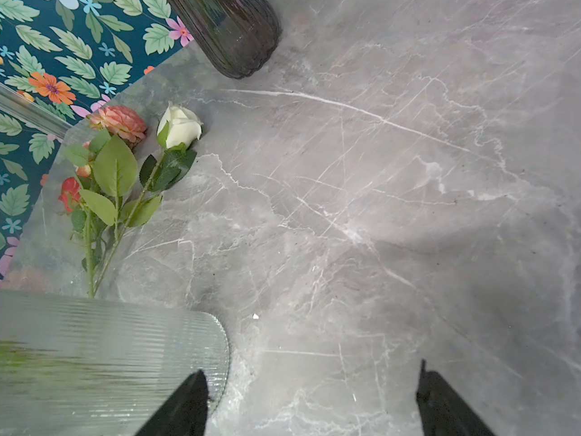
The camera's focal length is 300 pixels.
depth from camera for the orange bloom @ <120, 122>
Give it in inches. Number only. 18.9
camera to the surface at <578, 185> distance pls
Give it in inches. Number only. 6.3
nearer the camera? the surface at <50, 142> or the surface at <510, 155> surface at <510, 155>
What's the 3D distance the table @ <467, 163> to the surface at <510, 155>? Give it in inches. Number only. 1.0
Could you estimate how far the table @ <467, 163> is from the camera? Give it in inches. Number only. 7.9
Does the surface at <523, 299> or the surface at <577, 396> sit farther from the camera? surface at <523, 299>
